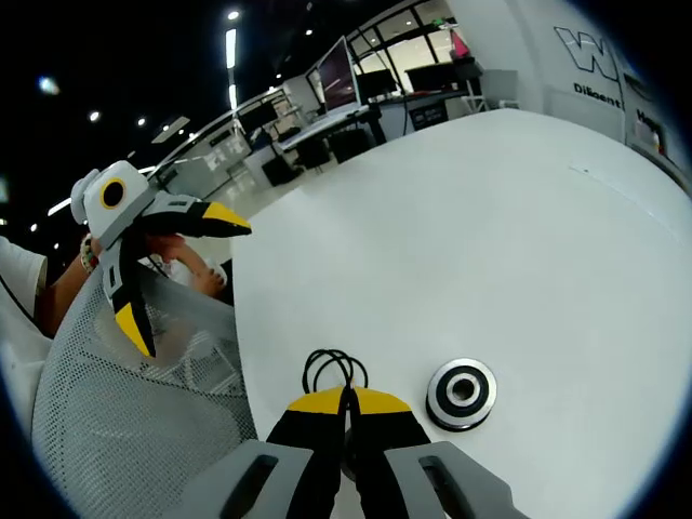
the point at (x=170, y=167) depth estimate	3.373 meters.
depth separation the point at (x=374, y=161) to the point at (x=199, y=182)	3.405 meters.
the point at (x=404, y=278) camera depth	0.203 meters.
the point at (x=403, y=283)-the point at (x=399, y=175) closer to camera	The point at (x=403, y=283).
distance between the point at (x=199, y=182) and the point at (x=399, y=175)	5.139 meters.
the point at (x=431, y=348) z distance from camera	0.149 meters.
